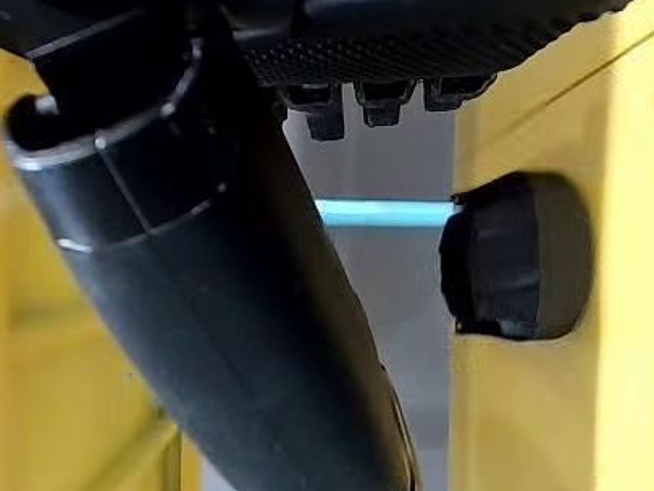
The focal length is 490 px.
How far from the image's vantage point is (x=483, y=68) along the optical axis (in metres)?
0.077

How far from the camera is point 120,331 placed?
6.8 centimetres

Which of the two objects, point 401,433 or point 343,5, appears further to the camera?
point 401,433

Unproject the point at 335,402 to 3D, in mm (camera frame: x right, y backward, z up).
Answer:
(1, -76, -25)

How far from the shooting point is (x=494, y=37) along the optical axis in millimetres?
67

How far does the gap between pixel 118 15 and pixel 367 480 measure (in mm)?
79

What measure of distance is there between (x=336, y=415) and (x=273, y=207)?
35 millimetres

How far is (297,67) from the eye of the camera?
0.245ft

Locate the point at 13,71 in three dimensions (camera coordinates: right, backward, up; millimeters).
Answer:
(-127, -204, 71)

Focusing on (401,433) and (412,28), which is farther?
(401,433)

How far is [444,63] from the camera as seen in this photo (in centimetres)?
7.5

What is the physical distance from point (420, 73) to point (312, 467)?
6.6cm

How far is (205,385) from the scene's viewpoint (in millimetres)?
69

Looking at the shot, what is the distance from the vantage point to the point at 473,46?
69mm

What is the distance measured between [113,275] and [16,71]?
7.47 inches

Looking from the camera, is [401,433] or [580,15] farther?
[401,433]

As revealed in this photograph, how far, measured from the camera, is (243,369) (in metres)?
0.069

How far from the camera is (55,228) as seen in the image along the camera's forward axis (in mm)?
60

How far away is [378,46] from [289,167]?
0.81 inches

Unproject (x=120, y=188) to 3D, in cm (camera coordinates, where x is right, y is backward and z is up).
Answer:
(-2.3, -5.6, 0.6)

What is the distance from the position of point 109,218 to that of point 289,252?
0.074 ft
